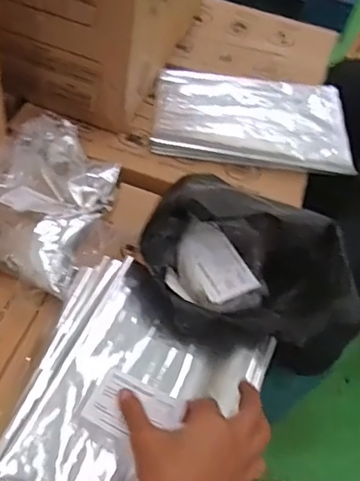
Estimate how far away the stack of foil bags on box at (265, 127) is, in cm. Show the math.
Edges: (153, 112), (347, 134)
True size ≈ 31.3 cm
Size in pixels = √((347 - 153)² + (134 - 112)²) = 195 px
Focal length ≈ 520 px
Depth = focal length × true size / size in pixels = 520 × 31.3 / 195 = 83.5 cm
